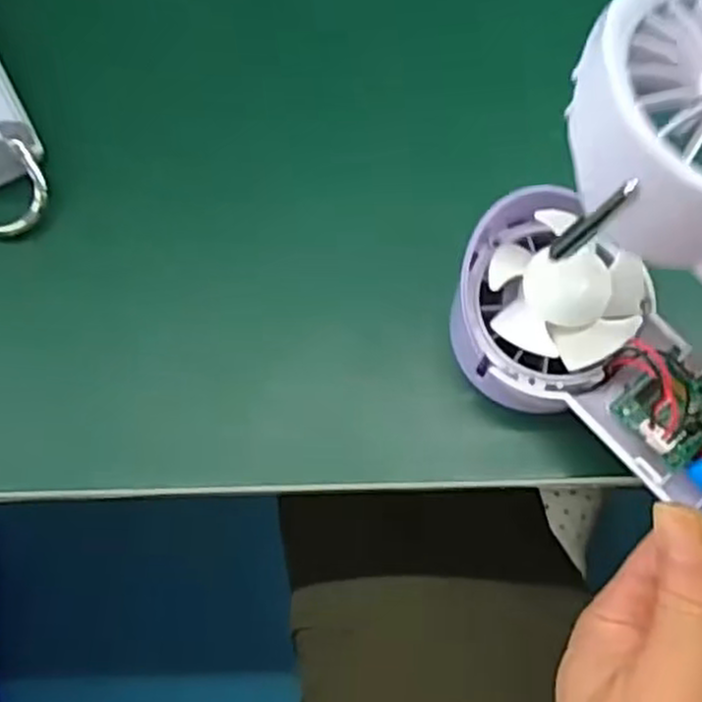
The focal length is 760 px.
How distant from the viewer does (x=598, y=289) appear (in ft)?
0.745

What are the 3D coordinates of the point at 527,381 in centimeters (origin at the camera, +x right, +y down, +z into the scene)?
(5.6, 1.0, 23.9)

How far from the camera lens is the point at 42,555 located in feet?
2.848

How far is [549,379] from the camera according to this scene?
0.238 meters

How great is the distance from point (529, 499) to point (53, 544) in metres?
0.610

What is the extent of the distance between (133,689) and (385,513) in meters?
0.652

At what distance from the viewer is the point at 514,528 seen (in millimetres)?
492

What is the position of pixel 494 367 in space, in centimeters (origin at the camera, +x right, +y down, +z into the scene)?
(4.6, 0.5, 24.0)

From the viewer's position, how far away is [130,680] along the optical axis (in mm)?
975

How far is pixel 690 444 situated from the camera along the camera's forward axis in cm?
23.0

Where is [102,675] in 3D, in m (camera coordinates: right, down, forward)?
(-0.308, 0.407, 0.953)

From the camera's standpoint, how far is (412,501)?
0.494 meters

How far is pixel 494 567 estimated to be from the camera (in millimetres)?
494

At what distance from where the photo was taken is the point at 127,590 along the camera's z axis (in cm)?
97.9

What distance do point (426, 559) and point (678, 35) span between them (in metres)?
0.389
